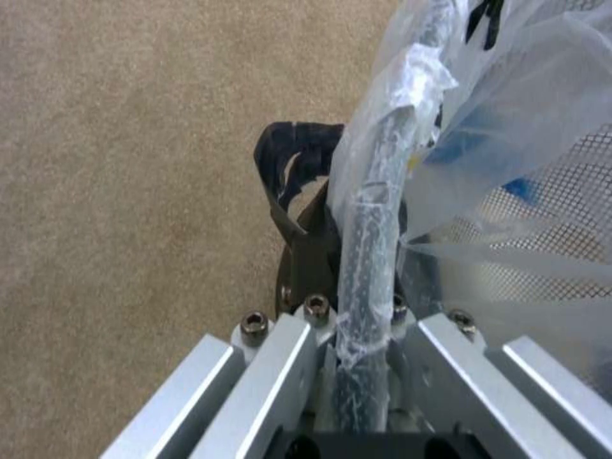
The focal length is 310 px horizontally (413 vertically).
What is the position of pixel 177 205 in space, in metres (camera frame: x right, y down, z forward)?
(-0.154, -0.024, 0.371)

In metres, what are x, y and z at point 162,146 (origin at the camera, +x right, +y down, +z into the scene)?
(-0.177, -0.080, 0.384)

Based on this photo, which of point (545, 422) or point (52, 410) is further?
point (52, 410)

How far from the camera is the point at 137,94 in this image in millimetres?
390

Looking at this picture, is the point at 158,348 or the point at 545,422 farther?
the point at 158,348

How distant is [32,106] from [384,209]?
434 millimetres

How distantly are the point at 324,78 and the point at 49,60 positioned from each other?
0.362 m

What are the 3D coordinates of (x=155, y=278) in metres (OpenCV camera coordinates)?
(-0.167, 0.038, 0.343)

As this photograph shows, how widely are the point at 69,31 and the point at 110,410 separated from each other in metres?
0.347

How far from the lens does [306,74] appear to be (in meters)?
0.486

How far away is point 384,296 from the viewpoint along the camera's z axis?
0.090 m

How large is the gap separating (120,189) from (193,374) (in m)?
0.341

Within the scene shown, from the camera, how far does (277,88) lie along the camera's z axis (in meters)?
0.461

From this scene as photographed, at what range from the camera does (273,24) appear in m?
0.491

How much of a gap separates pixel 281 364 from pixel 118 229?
33.6 cm

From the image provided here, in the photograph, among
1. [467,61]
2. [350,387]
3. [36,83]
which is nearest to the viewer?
[350,387]

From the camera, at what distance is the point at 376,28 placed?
569mm

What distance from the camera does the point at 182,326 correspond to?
341mm

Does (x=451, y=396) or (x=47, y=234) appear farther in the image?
(x=47, y=234)

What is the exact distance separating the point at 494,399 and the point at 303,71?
475 mm

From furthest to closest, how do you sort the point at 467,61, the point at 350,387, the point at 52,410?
the point at 52,410
the point at 467,61
the point at 350,387

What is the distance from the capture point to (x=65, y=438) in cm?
28.8

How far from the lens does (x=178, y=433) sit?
0.065 meters
